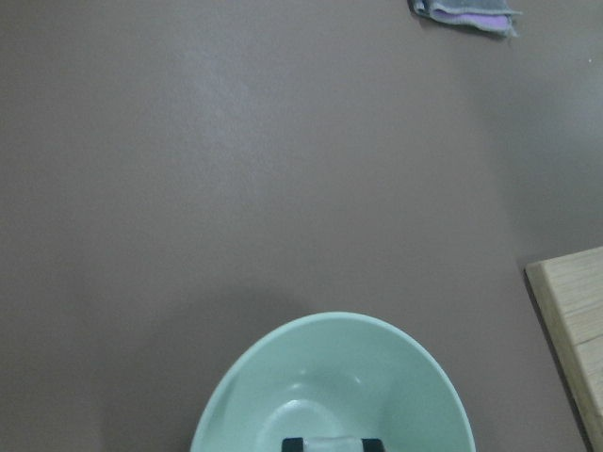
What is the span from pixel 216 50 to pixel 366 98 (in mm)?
115

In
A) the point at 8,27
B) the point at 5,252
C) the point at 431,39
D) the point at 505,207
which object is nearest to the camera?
the point at 5,252

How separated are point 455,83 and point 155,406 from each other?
340 millimetres

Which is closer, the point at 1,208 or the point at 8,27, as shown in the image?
the point at 1,208

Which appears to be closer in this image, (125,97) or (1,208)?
(1,208)

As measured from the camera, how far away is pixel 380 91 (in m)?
0.34

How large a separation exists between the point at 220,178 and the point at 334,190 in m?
0.08

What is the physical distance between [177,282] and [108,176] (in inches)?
2.76

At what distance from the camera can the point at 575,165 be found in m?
0.41

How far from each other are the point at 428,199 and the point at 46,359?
0.848 ft

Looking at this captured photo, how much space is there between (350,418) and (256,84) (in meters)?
0.22

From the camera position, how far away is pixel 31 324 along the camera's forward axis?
0.672ft

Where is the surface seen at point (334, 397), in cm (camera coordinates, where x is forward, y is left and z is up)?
(23.7, -1.8, -9.2)

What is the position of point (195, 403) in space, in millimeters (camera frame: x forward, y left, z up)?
(220, 54, -88)

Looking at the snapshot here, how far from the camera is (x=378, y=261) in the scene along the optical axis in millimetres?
290

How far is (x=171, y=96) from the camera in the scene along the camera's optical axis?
27.1 cm

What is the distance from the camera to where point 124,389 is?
211 millimetres

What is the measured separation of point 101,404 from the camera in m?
0.20

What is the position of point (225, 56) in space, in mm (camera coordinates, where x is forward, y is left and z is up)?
(297, 52, 116)

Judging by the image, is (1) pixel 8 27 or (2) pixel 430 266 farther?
(2) pixel 430 266

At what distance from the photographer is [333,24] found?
0.35 m

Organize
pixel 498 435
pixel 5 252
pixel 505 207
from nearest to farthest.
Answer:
pixel 5 252, pixel 498 435, pixel 505 207

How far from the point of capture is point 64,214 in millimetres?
226
